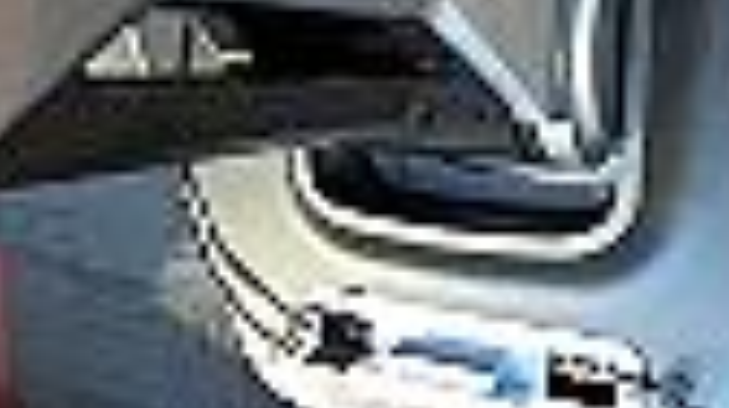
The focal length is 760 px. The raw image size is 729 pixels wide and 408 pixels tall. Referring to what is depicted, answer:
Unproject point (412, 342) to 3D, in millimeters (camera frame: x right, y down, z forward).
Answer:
(31, 87, 479)

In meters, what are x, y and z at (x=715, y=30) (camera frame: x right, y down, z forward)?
(0.182, -0.090, 0.373)

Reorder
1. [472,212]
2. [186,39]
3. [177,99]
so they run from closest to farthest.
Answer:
[177,99]
[472,212]
[186,39]

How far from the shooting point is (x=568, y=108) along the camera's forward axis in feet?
1.104

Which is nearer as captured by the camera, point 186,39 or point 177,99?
point 177,99

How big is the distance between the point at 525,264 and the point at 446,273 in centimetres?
5.1

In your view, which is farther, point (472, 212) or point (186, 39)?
point (186, 39)

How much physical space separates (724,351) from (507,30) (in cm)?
21.2

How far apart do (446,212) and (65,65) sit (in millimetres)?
334

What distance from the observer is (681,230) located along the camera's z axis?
15.23 inches

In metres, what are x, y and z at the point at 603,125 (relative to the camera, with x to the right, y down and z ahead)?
(0.115, -0.038, 0.355)

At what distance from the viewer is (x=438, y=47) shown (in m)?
0.297

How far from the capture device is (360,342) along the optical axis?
19.77 inches

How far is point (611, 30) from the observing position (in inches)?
13.71

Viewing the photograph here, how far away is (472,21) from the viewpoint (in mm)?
280

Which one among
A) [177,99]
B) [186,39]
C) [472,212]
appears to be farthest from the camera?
[186,39]

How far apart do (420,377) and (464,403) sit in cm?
3.0

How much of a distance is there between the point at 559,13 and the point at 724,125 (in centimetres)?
12.2

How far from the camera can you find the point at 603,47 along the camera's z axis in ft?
1.120

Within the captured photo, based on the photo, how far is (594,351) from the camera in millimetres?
415

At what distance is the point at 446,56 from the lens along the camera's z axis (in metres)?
0.302

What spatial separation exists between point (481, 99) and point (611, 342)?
0.181 meters
